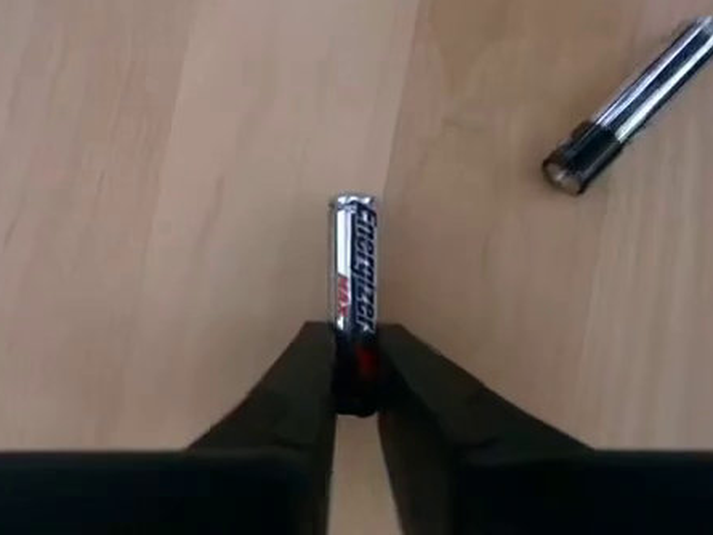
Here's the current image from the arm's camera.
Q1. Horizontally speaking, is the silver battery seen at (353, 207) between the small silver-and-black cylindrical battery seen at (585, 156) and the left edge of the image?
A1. yes

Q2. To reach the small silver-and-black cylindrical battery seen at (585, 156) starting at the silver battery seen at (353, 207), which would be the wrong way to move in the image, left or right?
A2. left

